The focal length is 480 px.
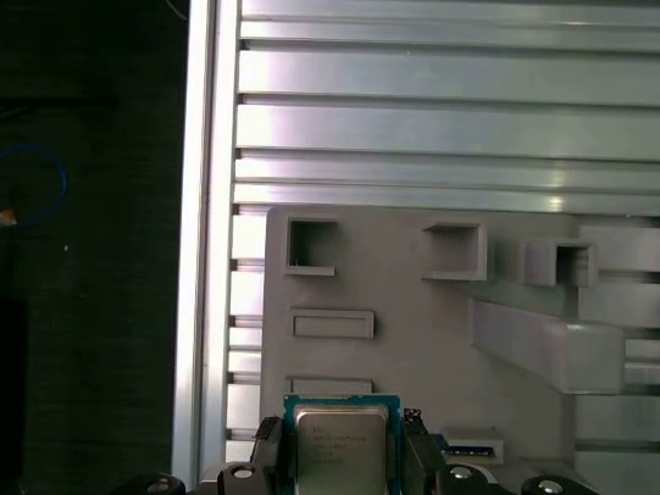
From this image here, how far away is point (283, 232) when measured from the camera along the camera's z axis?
0.979 feet

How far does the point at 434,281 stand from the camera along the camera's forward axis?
0.337 metres

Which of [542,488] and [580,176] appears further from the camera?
[580,176]

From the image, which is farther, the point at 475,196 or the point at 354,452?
the point at 475,196

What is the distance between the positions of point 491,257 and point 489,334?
2.46 inches

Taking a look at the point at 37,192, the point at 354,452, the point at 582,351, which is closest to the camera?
the point at 354,452

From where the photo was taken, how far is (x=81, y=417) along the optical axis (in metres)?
1.155

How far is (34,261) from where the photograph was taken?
3.830 ft

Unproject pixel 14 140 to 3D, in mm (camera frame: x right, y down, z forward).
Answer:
(-797, -269, 1179)

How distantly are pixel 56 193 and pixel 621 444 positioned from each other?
1.249 m

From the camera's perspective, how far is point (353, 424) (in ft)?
0.467

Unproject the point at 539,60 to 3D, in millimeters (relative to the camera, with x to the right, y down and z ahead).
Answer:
(151, -135, 351)

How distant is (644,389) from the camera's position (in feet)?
1.133

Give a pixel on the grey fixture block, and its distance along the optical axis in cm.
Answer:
[411,316], 33.6 cm

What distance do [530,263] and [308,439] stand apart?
0.239 m

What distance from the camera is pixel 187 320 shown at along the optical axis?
0.336m

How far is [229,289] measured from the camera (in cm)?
34.1

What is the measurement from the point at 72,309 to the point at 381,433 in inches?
47.88
